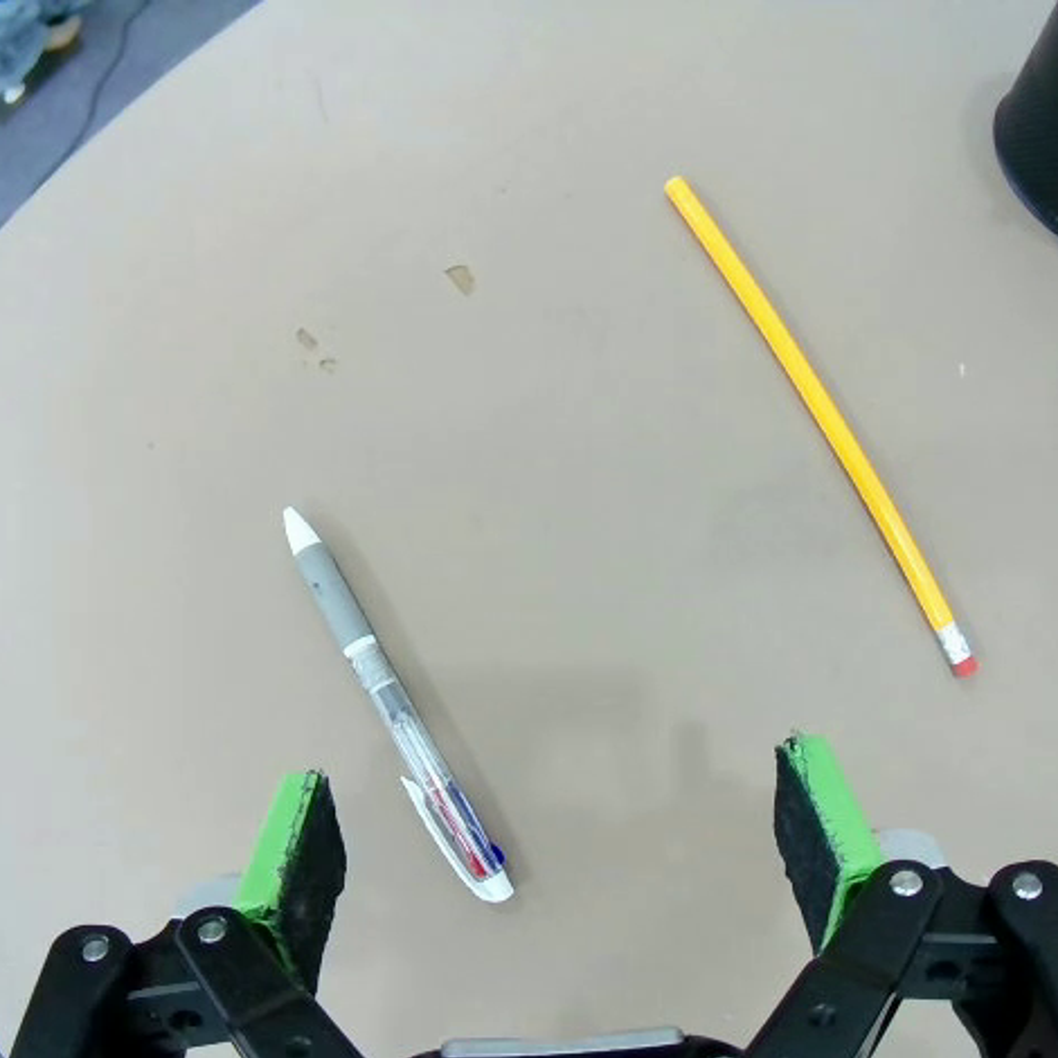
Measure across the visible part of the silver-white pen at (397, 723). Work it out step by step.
Real size ≈ 13.9 cm
Endpoints: (284, 525), (498, 901)
Size in the image = √((498 − 284)² + (901 − 525)²) = 433 px
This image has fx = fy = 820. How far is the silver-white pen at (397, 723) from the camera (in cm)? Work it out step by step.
Depth = focal length × real size ÷ size in the image = 820 × 13.9 ÷ 433 = 26.3 cm
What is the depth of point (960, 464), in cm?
23.5
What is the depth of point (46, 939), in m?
0.271
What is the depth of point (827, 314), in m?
0.247
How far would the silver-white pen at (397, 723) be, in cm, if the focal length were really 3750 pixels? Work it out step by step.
Depth = focal length × real size ÷ size in the image = 3750 × 13.9 ÷ 433 = 120.4 cm
